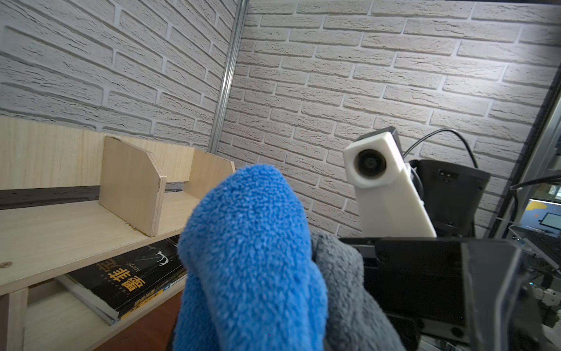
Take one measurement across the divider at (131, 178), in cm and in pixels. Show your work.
Physical size ~ 11.3 cm
Edges: (125, 221), (137, 146)
Size in the image = sqrt((137 - 125)**2 + (221 - 146)**2) = 76 px
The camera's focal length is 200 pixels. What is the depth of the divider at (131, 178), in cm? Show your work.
Depth = focal length * physical size / size in the image = 200 * 11.3 / 76 = 29.7 cm
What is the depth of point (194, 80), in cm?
72.5
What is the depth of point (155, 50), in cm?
57.9
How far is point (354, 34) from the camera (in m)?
0.666
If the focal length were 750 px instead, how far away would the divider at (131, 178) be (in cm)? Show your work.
Depth = focal length * physical size / size in the image = 750 * 11.3 / 76 = 111.5 cm
